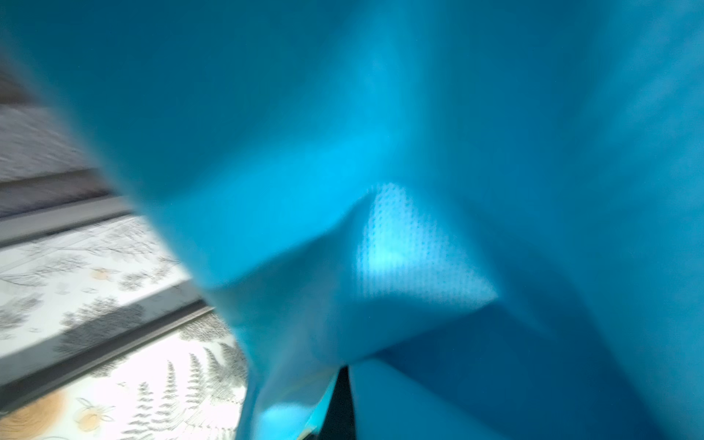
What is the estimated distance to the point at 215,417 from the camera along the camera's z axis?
0.764ft

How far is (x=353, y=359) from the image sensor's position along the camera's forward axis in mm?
85

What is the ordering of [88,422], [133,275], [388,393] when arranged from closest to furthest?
1. [388,393]
2. [88,422]
3. [133,275]

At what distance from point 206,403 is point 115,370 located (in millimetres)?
82

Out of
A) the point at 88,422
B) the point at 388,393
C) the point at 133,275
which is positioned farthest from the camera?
the point at 133,275

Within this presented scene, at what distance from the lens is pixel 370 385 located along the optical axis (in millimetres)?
72

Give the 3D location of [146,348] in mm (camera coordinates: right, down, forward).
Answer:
(-196, 114, 232)

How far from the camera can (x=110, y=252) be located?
247 mm

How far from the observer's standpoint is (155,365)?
0.230 meters

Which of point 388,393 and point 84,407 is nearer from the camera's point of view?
point 388,393

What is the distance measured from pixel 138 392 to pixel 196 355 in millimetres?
47

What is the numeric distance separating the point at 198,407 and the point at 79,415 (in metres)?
0.084

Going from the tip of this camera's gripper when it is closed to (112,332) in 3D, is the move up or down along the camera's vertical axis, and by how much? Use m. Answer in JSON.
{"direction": "down", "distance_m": 0.047}

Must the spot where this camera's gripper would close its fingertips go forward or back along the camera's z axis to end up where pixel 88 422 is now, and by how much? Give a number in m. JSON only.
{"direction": "forward", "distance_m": 0.105}

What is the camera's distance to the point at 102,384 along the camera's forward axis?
0.212 metres

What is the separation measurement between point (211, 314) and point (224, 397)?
7.6 cm

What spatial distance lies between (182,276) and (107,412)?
112mm

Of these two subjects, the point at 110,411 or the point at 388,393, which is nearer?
the point at 388,393

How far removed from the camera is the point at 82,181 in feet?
0.824

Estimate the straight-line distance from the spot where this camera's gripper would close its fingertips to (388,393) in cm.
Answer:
2.6

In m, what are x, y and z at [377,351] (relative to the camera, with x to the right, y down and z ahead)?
(0.008, 0.043, 0.086)

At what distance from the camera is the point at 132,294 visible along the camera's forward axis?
9.53 inches

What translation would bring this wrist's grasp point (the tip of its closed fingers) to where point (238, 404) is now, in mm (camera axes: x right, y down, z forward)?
(-115, 121, 148)

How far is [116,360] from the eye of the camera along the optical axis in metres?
0.221

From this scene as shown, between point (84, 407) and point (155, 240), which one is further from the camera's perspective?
point (155, 240)

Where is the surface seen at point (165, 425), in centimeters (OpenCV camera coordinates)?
(-16.8, 17.1, 21.8)
